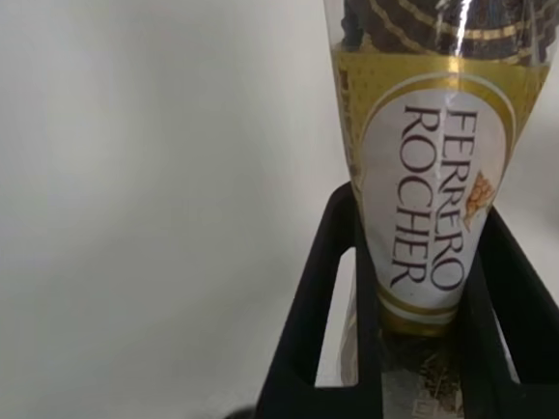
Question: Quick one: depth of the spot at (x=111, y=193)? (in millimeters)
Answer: 234

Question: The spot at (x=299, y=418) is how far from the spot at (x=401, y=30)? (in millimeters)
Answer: 49

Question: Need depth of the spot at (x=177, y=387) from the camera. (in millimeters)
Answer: 226

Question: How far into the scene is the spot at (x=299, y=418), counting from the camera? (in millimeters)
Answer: 75

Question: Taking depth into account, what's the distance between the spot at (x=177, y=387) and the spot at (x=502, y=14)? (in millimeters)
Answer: 187

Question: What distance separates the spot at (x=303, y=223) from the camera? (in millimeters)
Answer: 226

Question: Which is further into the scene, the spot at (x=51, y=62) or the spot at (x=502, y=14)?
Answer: spot at (x=51, y=62)

